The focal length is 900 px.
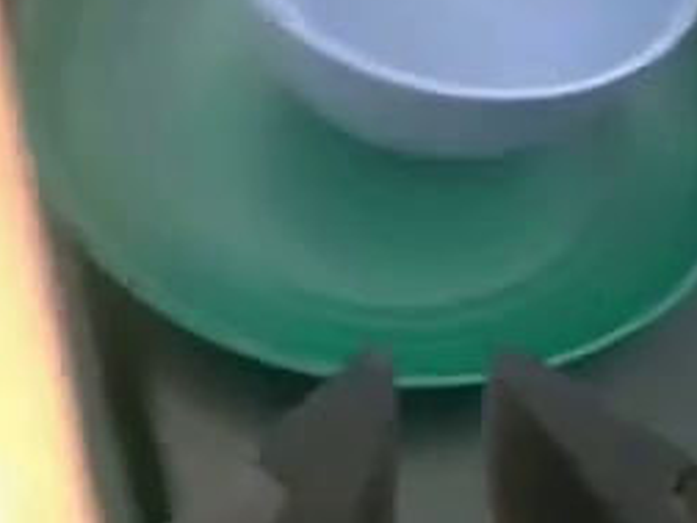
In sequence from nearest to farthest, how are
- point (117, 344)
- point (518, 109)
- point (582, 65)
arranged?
point (518, 109)
point (117, 344)
point (582, 65)

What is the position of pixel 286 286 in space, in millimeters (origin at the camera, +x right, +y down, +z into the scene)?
(-20, 8, 291)

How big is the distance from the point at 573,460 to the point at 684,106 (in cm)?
27.1

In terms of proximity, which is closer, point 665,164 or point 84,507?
point 84,507

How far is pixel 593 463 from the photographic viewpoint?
77 millimetres

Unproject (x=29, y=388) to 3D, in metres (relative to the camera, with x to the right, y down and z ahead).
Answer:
(-0.098, 0.039, 0.275)

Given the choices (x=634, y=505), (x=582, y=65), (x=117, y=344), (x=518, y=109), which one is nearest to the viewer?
(x=634, y=505)

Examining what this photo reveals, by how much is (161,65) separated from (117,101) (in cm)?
2.4

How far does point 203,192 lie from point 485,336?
0.105 metres

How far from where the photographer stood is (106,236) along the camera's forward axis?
0.274 m

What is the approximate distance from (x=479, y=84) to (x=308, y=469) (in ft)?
0.884

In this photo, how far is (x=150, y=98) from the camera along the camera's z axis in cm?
31.4

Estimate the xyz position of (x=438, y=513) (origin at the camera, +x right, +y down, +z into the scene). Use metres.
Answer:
(0.026, 0.074, 0.267)

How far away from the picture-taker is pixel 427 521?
26.5 cm

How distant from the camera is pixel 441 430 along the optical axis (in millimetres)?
277

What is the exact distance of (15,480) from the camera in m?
0.262

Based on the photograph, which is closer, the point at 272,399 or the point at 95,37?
the point at 272,399

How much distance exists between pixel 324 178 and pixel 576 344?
103 millimetres

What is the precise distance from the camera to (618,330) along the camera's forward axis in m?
0.262

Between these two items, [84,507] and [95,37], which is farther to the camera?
[95,37]

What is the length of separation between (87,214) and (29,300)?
37 millimetres

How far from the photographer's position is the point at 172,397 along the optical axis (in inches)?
10.80

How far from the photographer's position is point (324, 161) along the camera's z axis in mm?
313
